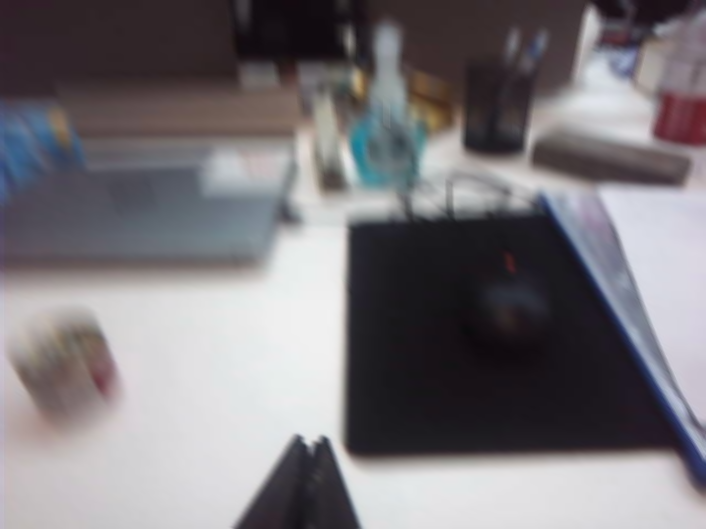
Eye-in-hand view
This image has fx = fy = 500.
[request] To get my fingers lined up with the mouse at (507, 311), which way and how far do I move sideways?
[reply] 4.2 inches to the right.
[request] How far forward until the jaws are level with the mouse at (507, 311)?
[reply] 8.5 inches in the pointing direction.
